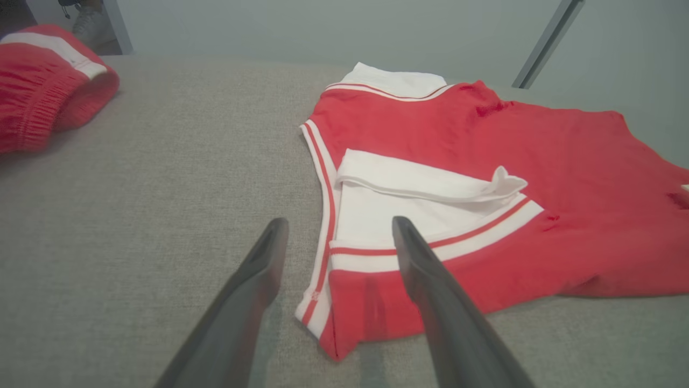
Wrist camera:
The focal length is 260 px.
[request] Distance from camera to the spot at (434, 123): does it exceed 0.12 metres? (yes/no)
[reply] Yes.
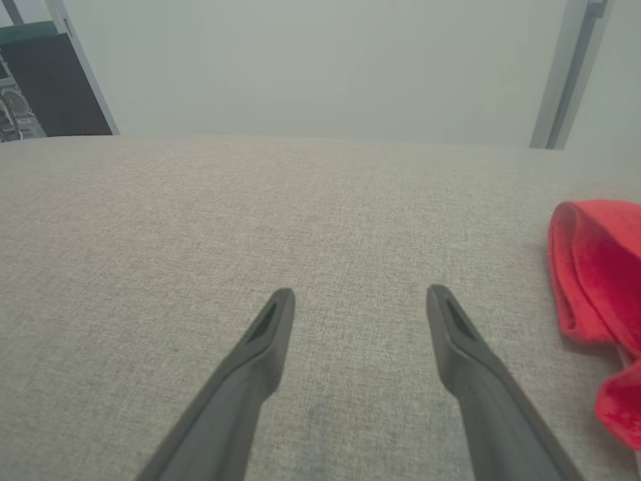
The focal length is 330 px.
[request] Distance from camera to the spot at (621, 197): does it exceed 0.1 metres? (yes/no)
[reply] Yes.
